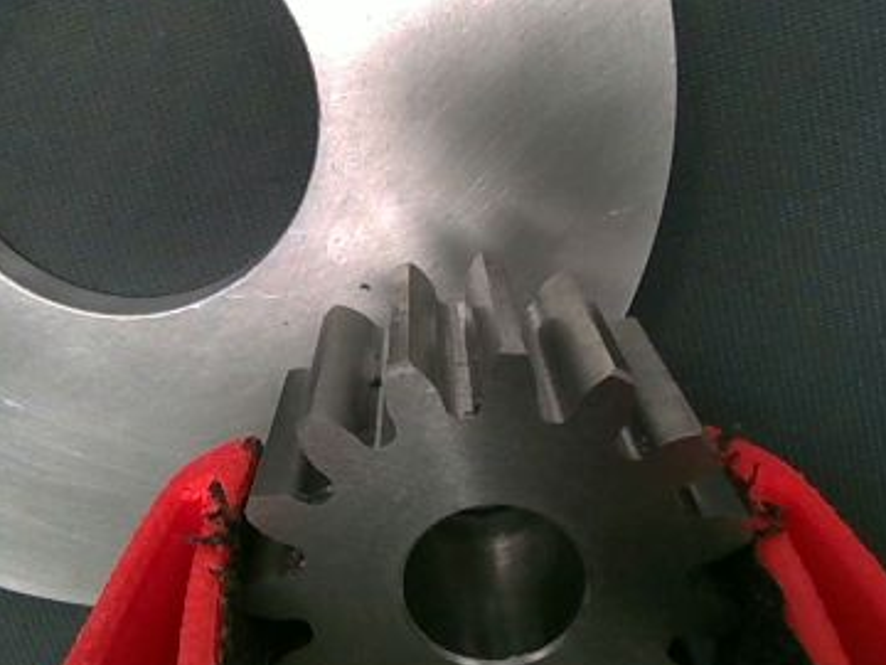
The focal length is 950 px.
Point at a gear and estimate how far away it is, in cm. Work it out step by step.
Location: (493, 501)
Edge pixels: (265, 458), (708, 592)
Apparent size = sqrt((708 - 265)**2 + (592 - 458)**2) = 463 px
Physical size ~ 3.8 cm
Depth = focal length * physical size / apparent size = 950 * 3.8 / 463 = 7.8 cm
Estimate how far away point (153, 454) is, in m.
0.125
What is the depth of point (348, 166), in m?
0.117
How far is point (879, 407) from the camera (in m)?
0.130
